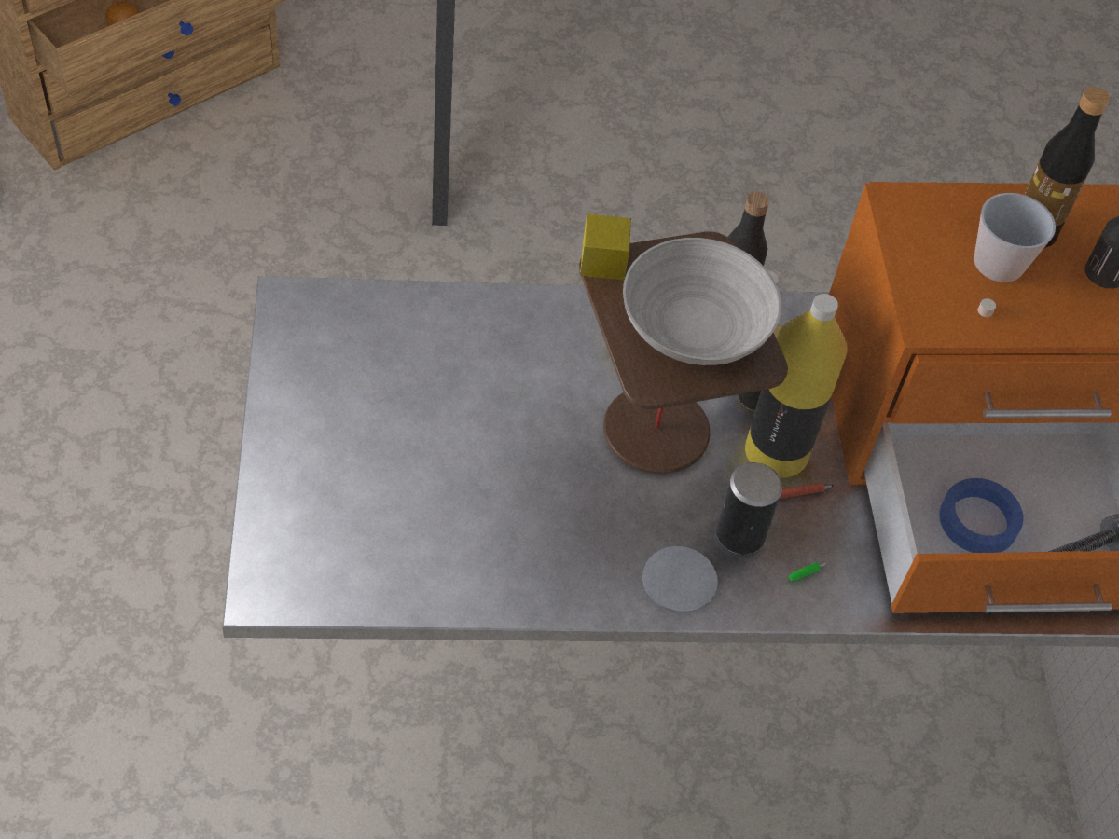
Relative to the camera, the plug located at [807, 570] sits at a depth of two hundred eight centimetres.
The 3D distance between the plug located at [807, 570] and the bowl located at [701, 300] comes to thirty-eight centimetres.
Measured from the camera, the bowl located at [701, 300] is two hundred two centimetres away.
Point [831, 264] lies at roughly three hundred sixty-two centimetres from the camera.
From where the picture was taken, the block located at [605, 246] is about one hundred ninety-nine centimetres away.
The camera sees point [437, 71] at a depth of three hundred twenty-three centimetres.
